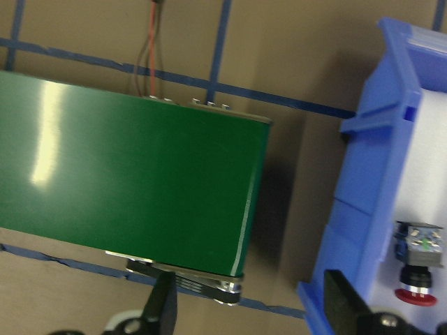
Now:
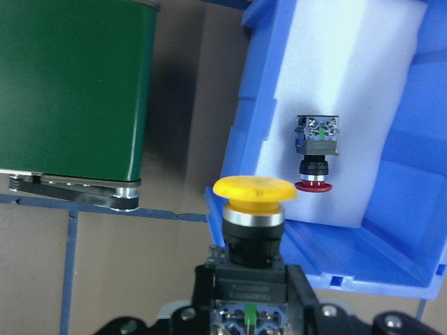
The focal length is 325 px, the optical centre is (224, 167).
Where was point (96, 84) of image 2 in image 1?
[215, 188]
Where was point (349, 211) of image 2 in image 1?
out of view
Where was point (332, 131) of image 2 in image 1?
[436, 242]
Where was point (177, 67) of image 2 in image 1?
[278, 167]
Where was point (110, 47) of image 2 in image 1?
[230, 158]
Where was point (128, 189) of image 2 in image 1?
[232, 284]
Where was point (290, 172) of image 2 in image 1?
[388, 278]
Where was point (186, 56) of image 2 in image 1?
[287, 158]
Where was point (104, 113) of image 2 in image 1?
[219, 213]
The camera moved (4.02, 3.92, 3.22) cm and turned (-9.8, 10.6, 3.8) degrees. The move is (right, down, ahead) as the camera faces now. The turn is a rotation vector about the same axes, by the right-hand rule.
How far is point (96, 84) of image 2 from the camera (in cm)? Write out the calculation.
In image 1: (215, 188)
Lens distortion: small
Corrected for the turn = (215, 188) rotated by (9.8, -10.6, -3.8) degrees = (153, 135)
Shift in x = 153 - 96 = 57 px
Pixels from centre = 153 - 224 = -71 px
Depth = (focal length · move right - pixels from centre · move ahead) / shift = (325 · 4.02 - (-71) · 3.22) / 57 = (1306.5 - (-228.62)) / 57 = 1535.12 / 57 = 26.9 cm
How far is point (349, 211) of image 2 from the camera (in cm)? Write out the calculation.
In image 1: out of view, so can't triangulate
Depth by eye ≈ 38.2 cm
